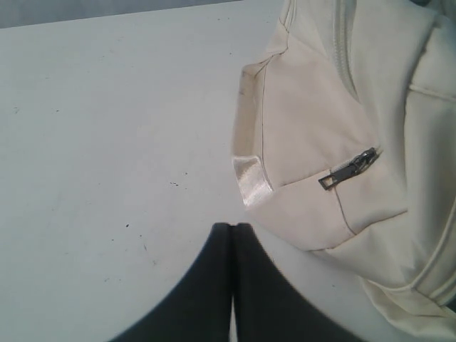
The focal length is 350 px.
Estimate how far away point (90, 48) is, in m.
0.56
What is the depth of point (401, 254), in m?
0.18
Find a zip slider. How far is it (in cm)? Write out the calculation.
Location: (360, 164)
Edges: (323, 186), (377, 153)
Apparent span = sqrt((377 - 323)^2 + (186 - 153)^2) = 63 px
Physical span: about 3.9 cm
Distance = focal length * physical span / apparent span = 350 * 3.9 / 63 = 21.7 cm
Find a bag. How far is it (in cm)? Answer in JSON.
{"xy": [344, 140], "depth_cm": 24.8}
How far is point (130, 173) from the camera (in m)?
0.34
